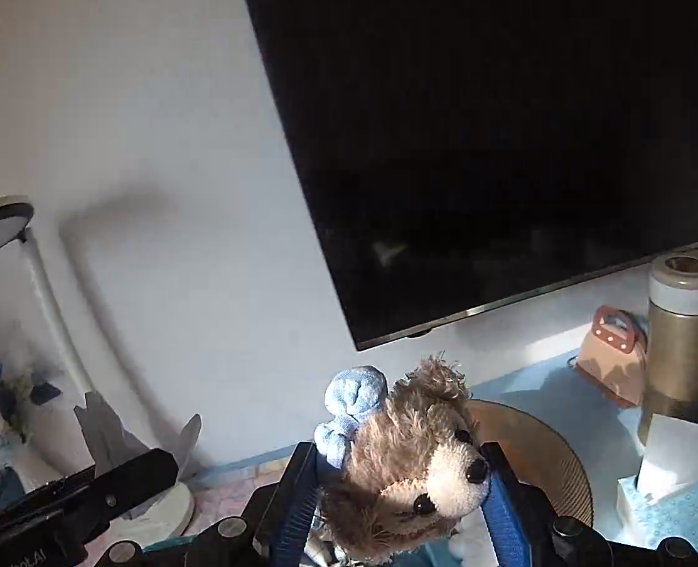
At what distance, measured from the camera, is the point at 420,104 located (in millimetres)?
311

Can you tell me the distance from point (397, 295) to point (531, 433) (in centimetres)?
17.7

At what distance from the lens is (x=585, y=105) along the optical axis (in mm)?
310

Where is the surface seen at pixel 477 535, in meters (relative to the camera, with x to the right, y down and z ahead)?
(0.098, 0.195, 0.244)

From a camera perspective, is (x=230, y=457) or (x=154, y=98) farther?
(x=230, y=457)

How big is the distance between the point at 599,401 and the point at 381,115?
40.3 centimetres

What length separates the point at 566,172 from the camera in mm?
329

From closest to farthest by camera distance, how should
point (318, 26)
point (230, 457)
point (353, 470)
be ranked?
point (353, 470) → point (318, 26) → point (230, 457)

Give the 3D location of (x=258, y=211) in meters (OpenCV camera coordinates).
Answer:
(-0.104, -0.083, 0.431)

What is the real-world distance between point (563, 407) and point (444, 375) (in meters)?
0.38

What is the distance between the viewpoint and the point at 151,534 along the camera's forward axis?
0.38 metres

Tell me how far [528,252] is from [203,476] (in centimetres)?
52.8

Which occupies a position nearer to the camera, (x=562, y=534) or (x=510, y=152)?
(x=562, y=534)

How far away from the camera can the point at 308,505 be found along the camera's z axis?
0.315 ft

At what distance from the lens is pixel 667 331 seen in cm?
24.4

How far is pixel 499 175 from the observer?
329 mm

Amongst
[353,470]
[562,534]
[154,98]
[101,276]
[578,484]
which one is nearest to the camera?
[562,534]

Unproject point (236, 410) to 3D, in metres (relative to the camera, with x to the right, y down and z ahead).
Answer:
(-0.157, 0.169, 0.497)

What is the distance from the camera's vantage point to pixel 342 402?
4.73 inches

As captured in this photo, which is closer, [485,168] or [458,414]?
[458,414]

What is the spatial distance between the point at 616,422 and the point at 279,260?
435mm

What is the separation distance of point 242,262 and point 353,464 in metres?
0.37

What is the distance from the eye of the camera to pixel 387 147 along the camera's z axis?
0.32m
